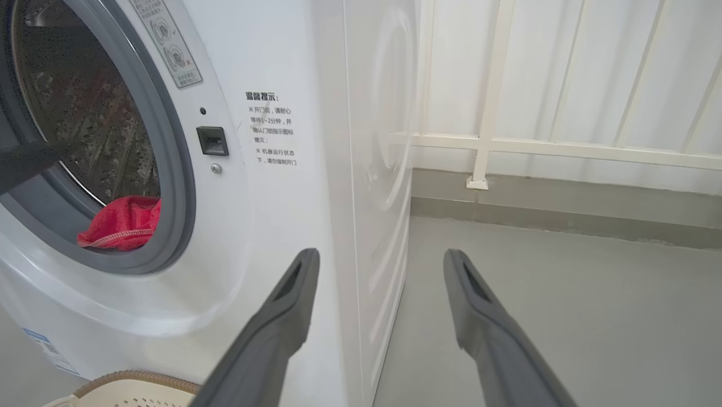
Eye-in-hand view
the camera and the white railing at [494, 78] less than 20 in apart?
No
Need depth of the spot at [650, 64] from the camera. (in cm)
85.7 cm from the camera.
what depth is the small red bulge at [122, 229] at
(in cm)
That's 39.3 cm.
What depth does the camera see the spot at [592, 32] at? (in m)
0.919 m from the camera.
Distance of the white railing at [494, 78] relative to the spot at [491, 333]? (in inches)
Around 41.8 in, point to point.
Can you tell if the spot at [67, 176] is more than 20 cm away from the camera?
Yes
